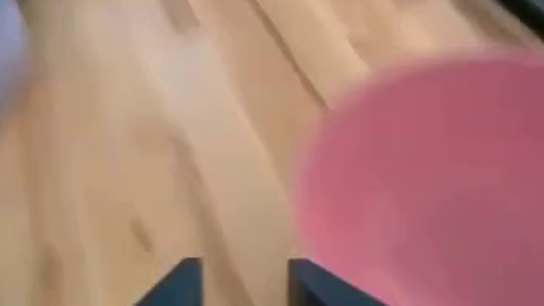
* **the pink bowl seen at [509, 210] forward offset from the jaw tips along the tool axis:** 0.141 m
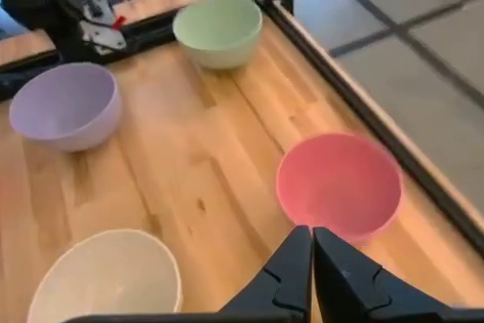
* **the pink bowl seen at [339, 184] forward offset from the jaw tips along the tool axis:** 0.331 m
